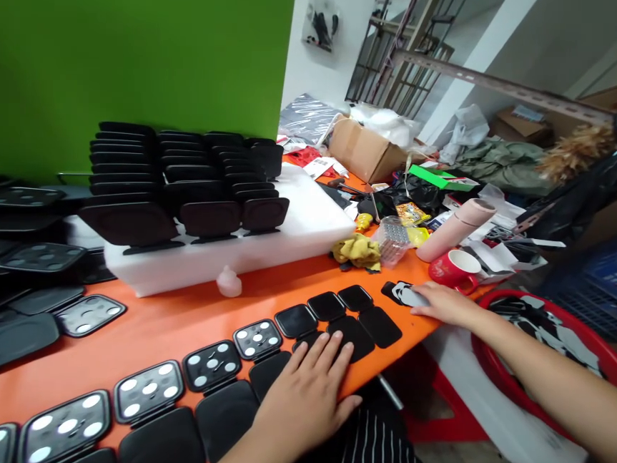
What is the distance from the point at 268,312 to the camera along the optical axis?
1.278ft

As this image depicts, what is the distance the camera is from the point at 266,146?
1.469 feet

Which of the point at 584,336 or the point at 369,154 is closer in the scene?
the point at 584,336

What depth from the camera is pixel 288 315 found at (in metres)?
0.39

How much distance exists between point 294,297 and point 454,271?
342mm

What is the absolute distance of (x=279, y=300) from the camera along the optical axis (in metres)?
0.41

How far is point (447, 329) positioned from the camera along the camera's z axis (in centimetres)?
47.0

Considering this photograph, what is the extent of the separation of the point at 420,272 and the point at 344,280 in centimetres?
20.4

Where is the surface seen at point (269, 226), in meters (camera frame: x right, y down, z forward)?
(-0.055, -0.010, 0.358)

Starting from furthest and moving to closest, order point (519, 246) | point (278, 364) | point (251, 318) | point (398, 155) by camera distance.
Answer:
point (398, 155) → point (519, 246) → point (251, 318) → point (278, 364)

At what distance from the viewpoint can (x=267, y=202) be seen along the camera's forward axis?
0.31m

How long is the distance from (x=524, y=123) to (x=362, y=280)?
2.33 m

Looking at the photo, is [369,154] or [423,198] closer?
[423,198]

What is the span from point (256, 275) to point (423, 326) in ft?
1.11

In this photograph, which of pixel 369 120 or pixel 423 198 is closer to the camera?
pixel 423 198

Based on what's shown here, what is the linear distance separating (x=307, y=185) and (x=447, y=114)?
200.9 cm

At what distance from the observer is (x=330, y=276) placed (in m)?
0.47

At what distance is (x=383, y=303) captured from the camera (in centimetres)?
42.5

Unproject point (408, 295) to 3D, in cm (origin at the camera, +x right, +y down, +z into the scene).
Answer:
(20.9, 18.1, 43.9)

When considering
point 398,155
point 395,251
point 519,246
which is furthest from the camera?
point 398,155

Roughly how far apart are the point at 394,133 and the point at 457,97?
1.65m

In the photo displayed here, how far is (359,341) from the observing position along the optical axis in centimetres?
35.6

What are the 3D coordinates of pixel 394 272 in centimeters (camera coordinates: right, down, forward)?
(20.1, 12.9, 49.4)
